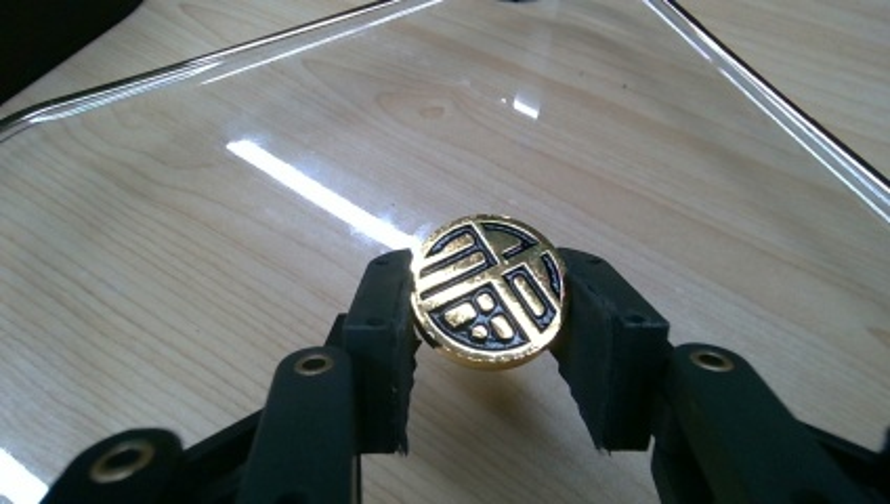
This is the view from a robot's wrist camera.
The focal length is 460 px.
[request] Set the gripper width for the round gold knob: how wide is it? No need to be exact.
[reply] about 3 centimetres
